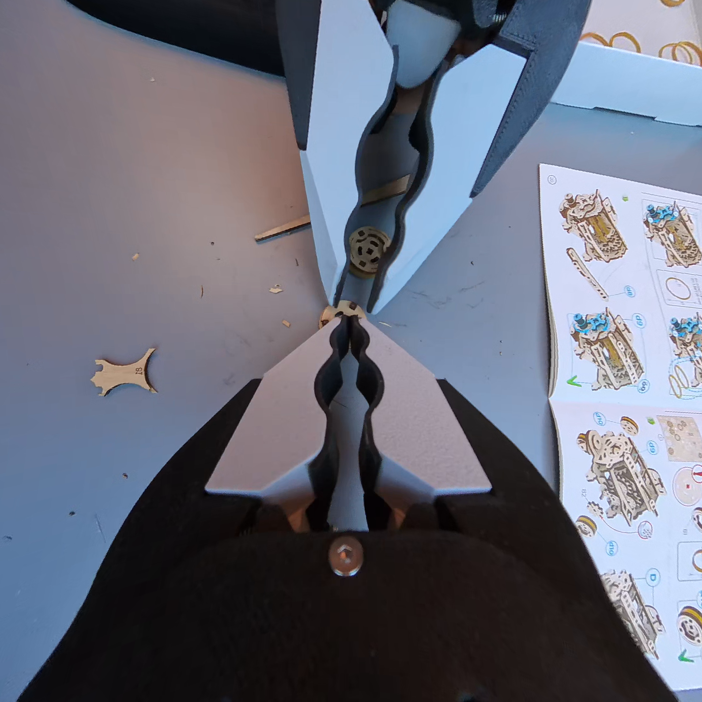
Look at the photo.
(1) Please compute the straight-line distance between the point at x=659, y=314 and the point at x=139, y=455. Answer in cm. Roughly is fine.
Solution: My estimate is 31 cm.
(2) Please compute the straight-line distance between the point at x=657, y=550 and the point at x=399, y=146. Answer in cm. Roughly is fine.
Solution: My estimate is 28 cm.
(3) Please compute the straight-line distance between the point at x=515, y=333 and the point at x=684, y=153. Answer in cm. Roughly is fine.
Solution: My estimate is 21 cm.
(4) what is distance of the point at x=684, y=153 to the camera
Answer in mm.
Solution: 218 mm from the camera.
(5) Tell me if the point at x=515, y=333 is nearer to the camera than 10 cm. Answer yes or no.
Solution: no
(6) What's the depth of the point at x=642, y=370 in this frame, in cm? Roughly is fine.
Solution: I'd estimate 18 cm.
